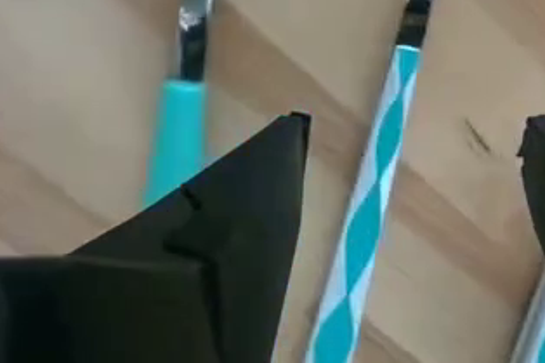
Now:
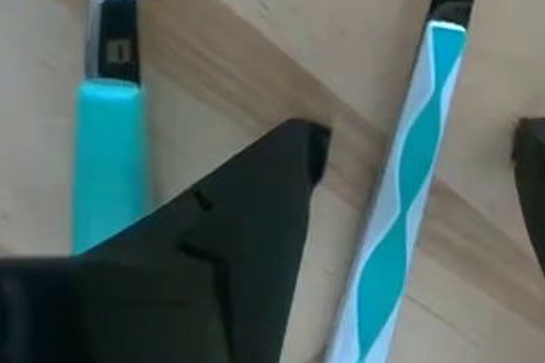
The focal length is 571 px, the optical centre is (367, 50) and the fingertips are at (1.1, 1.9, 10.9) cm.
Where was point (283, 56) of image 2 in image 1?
[298, 69]
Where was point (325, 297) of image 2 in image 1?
[322, 252]
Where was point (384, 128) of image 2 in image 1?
[366, 120]
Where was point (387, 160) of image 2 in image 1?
[367, 142]
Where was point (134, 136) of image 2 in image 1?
[195, 119]
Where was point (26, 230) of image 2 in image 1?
[111, 187]
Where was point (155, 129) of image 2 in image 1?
[210, 117]
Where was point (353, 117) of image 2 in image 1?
[343, 112]
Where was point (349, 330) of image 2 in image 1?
[339, 274]
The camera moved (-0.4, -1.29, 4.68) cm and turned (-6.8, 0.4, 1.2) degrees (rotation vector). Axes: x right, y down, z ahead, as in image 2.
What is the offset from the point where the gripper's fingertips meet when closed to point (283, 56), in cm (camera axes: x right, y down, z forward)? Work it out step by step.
Same point in image 1: (298, 69)
Lens distortion: small
Corrected for the turn = (298, 69) rotated by (6.8, -0.4, -1.2) degrees = (293, 3)
Shift in y = 3 - 56 = -53 px
Pixels from centre = 3 - 50 = -47 px
Depth = (focal length · move down - pixels from centre · move ahead) / shift = (571 · (-1.29) - (-47) · 4.68) / (-53) = (-736.59 - (-219.96)) / (-53) = -516.63 / (-53) = 9.7 cm
Right of the camera = (x - centre x) · depth / focal length = (283 - 367) · 9.7 / 571 = -1.4 cm
Down from the camera = (y - centre y) · depth / focal length = (56 - 50) · 9.7 / 571 = 0.1 cm
Offset = (right, down, depth) - fingertips = (-1.4, 0.1, 9.7) - (1.1, 1.9, 10.9) = (-2.5, -1.8, -1.2) cm
Between the fingers? no
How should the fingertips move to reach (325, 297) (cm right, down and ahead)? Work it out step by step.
Same point in image 1: (322, 252)
Lens distortion: small
Corrected for the turn = (322, 252) rotated by (6.8, -0.4, -1.2) degrees = (323, 179)
Shift in y = 179 - 297 = -118 px
Pixels from centre = 179 - 50 = 129 px
Depth = (focal length · move down - pixels from centre · move ahead) / shift = (571 · (-1.29) - 129 · 4.68) / (-118) = (-736.59 - 603.72) / (-118) = -1340.31 / (-118) = 11.4 cm
Right of the camera = (x - centre x) · depth / focal length = (325 - 367) · 11.4 / 571 = -0.8 cm
Down from the camera = (y - centre y) · depth / focal length = (297 - 50) · 11.4 / 571 = 4.9 cm
Offset = (right, down, depth) - fingertips = (-0.8, 4.9, 11.4) - (1.1, 1.9, 10.9) = (-1.9, 3.0, 0.5) cm
Between the fingers? no
